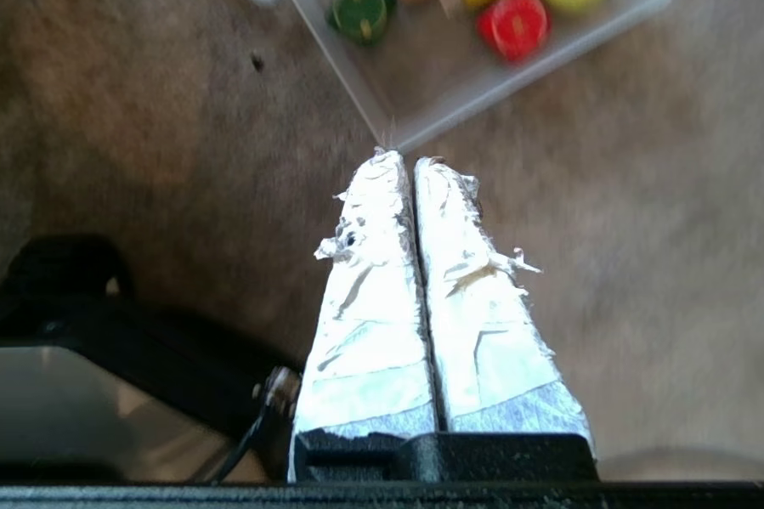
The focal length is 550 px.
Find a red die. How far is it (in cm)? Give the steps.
Pixel: (512, 23)
Opposite edges: (489, 43), (544, 6)
Size in the image = √((544 - 489)² + (43 - 6)²) = 66 px
Actual size ≈ 5.4 cm
Distance from the camera = focal length × actual size / size in the image = 550 × 5.4 / 66 = 45.0 cm
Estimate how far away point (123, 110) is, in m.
0.560
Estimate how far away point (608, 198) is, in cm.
55.9
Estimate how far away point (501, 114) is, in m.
0.539
